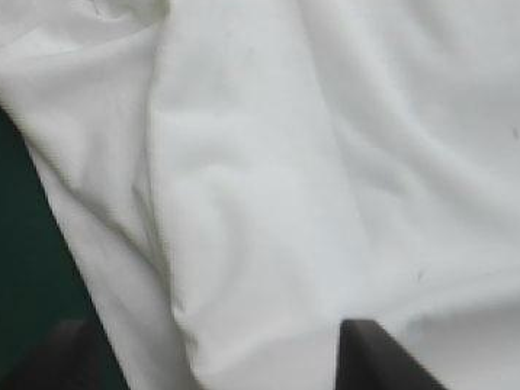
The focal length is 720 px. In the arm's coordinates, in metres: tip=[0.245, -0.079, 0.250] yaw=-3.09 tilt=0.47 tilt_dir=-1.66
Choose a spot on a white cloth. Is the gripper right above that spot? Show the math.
White cloth: at (311, 97)
Going straight down, the gripper lands at: (194, 312)
Error right in the image ≈ 0.052 m
Error up in the image ≈ 0.084 m
Image right, in the arm's axes = (cos(yaw), sin(yaw)) = (cos(-3.09), sin(-3.09)) = (-0.999, -0.052)
Image up, in the arm's axes = (-sin(yaw), cos(yaw)) = (0.052, -0.999)
Move = error right · image right + error up · image up = 0.052 · (-0.999, -0.052) + 0.084 · (0.052, -0.999) = (-0.048, -0.087) m
Target = tip + move = (0.245, -0.079) + (-0.048, -0.087) = (0.197, -0.166) m
Length of the move = √((-0.048)² + (-0.087)²) = 0.099 m
Lined up (within 0.02 m)? 0.099 ≥ 0.02, so no
